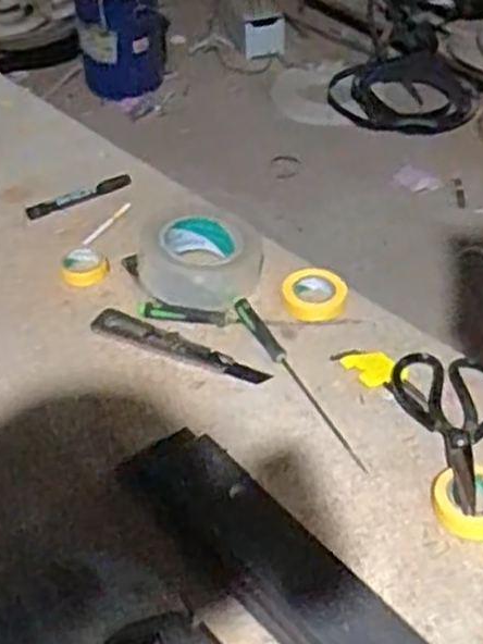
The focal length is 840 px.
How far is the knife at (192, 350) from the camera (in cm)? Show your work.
Edge pixels: (95, 316), (268, 379)
Physical size across the line of sight ~ 17.6 cm
Apparent size = sqrt((268 - 95)**2 + (379 - 316)**2) = 184 px
Distance from the camera = focal length * physical size / apparent size = 840 * 17.6 / 184 = 80.3 cm
